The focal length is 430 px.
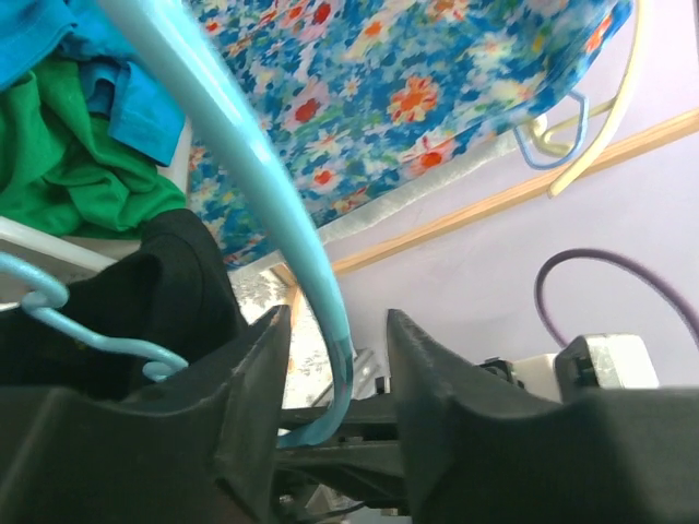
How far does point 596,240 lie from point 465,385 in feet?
2.214

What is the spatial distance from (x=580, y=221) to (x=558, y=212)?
0.111 ft

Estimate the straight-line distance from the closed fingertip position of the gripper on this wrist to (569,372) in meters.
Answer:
0.120

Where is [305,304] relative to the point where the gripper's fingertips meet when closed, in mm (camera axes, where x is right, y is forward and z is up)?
(-57, 557, -44)

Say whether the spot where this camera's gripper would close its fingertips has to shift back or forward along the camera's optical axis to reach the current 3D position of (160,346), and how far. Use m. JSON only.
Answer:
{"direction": "forward", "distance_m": 0.070}

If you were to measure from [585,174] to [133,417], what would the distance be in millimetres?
553

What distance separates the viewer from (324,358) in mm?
700

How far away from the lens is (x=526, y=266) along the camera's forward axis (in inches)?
27.27

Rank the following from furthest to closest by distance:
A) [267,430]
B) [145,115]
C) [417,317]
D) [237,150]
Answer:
[417,317] → [145,115] → [267,430] → [237,150]

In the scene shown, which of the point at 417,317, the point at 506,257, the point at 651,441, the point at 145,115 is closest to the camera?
the point at 651,441

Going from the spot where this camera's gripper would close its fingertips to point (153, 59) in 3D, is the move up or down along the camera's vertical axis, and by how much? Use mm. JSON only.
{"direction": "up", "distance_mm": 47}

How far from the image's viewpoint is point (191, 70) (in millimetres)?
63

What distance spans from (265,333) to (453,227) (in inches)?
19.07

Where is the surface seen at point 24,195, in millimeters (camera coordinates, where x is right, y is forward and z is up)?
(-203, 272, 45)

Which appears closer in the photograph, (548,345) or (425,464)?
(425,464)

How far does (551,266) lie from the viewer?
2.210 ft

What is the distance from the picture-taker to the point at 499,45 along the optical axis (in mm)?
293

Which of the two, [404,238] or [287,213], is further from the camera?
[404,238]

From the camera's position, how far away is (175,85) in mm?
64

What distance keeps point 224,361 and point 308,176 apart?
0.257 metres

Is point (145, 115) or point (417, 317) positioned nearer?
point (145, 115)

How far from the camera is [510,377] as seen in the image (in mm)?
219

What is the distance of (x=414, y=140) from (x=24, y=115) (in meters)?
0.237

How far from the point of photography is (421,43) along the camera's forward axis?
32.0 cm

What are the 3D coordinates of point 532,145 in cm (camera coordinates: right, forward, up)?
(15.1, 33.5, 9.5)

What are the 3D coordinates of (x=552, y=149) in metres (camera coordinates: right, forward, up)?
(0.155, 0.312, 0.086)

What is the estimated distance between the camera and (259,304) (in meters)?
0.605
